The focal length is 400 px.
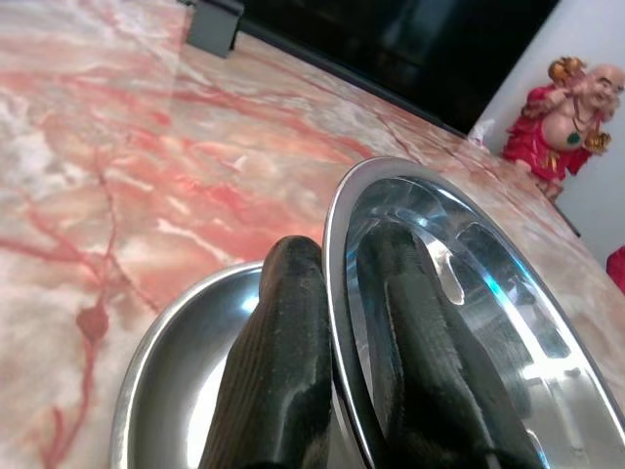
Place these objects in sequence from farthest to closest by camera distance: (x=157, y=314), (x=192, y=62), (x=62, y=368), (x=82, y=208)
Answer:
(x=192, y=62), (x=82, y=208), (x=157, y=314), (x=62, y=368)

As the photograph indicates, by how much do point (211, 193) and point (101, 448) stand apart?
199 millimetres

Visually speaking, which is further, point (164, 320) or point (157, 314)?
point (157, 314)

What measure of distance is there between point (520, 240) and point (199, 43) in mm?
537

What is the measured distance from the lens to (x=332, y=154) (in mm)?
476

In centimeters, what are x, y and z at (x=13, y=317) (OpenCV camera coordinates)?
(-13.9, 3.8, 18.0)

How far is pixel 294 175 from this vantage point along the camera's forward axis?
1.303ft

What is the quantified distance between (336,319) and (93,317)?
169 millimetres

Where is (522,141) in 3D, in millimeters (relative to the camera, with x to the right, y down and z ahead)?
(694, -313, 1316)

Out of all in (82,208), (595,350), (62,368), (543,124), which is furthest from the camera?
(543,124)

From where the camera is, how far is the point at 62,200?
246 mm

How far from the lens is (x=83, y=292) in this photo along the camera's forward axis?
20.4 cm

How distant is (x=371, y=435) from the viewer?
65mm

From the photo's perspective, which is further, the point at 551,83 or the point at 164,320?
the point at 551,83

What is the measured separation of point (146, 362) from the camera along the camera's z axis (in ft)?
0.51

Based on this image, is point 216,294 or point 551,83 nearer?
point 216,294

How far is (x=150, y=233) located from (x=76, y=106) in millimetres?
165

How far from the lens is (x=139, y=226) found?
0.839ft

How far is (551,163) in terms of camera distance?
4.305 ft

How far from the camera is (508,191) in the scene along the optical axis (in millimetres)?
678

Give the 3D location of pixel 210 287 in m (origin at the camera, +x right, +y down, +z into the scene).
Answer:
(-0.052, 0.026, 0.197)

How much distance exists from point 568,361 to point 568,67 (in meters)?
1.39
